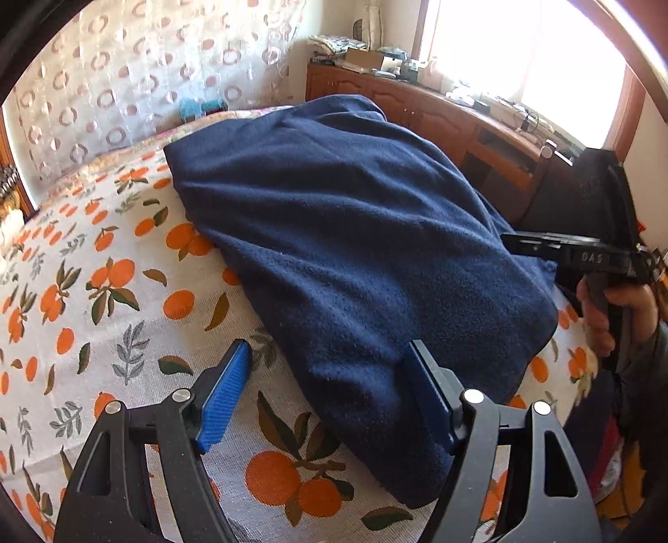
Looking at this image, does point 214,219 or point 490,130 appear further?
point 490,130

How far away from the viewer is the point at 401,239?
0.14 metres

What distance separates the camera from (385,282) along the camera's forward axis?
0.13 metres

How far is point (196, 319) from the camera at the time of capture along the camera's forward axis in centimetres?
13.3

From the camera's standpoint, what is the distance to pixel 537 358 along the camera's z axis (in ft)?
0.47

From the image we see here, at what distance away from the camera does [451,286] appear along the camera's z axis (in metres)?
0.12

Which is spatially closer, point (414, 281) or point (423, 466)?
point (423, 466)

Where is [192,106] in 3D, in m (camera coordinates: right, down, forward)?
(-0.923, -1.193, 1.280)

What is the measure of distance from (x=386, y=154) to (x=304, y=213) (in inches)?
3.46

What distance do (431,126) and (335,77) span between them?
0.84 metres

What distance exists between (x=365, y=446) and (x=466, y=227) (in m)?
0.14

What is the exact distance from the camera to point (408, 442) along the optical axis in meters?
0.09

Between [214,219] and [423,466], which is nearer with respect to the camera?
[423,466]

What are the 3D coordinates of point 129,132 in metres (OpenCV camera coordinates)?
(-1.374, -1.028, 1.156)

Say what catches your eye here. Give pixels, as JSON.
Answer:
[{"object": "window", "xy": [522, 54]}]

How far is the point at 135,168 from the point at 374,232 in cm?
30.1

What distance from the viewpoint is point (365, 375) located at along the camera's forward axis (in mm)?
100

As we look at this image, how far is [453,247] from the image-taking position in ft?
0.44
